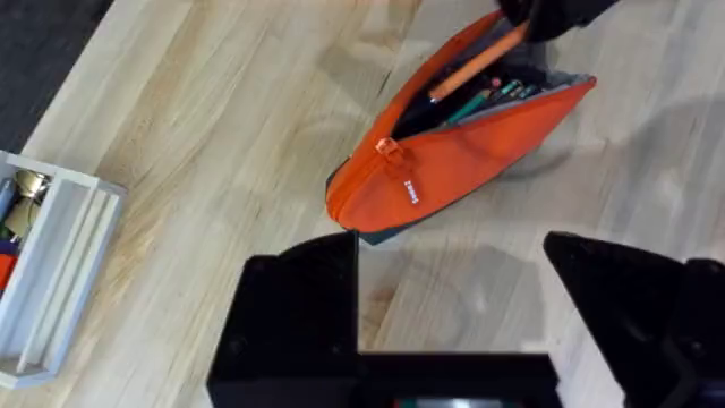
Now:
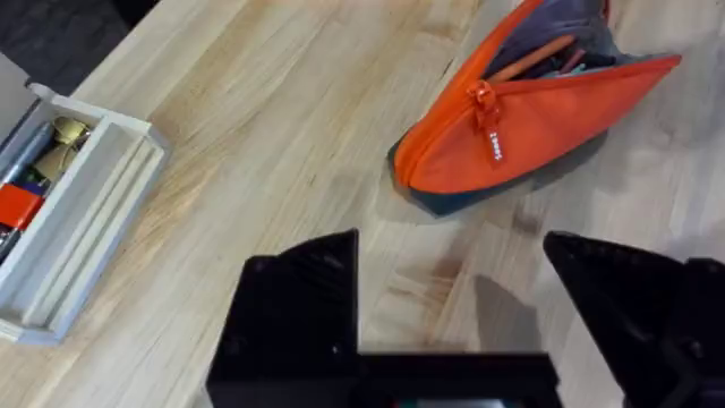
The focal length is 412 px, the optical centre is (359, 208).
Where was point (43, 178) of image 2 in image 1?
[14, 234]
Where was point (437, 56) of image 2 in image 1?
[375, 68]
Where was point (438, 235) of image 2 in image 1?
[374, 262]
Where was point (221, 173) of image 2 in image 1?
[174, 211]
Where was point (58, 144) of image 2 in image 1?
[22, 199]
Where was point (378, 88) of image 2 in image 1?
[317, 111]
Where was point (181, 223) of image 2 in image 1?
[144, 263]
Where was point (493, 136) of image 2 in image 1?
[407, 184]
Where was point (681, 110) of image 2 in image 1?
[620, 112]
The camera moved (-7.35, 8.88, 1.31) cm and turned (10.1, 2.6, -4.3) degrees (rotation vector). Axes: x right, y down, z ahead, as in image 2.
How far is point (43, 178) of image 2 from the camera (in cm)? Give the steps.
Same point in image 1: (14, 234)
Lens distortion: small
Without the rotation = (14, 234) rotated by (-10.1, -2.6, 4.3) degrees = (-31, 282)
Parallax in y = 282 - 178 = 104 px
Pixels from centre = 282 - 208 = 74 px
Depth = (focal length * move down - pixels from centre * move ahead) / parallax = (412 * 8.88 - 74 * 1.31) / 104 = (3658.56 - 96.94) / 104 = 3561.62 / 104 = 34.2 cm
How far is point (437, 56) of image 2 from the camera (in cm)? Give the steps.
Same point in image 1: (375, 68)
Lens distortion: small
Without the rotation = (375, 68) rotated by (-10.1, -2.6, 4.3) degrees = (363, 146)
Parallax in y = 146 - 56 = 90 px
Pixels from centre = 146 - 208 = -62 px
Depth = (focal length * move down - pixels from centre * move ahead) / parallax = (412 * 8.88 - (-62) * 1.31) / 90 = (3658.56 - (-81.22)) / 90 = 3739.78 / 90 = 41.6 cm
